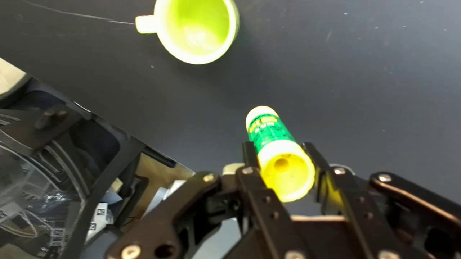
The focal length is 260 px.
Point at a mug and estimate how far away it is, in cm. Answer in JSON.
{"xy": [194, 24], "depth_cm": 36.6}
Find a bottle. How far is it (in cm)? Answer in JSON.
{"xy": [285, 163], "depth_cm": 15.8}
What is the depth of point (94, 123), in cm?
75.5
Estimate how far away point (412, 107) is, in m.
0.39
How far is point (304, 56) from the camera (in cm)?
37.5
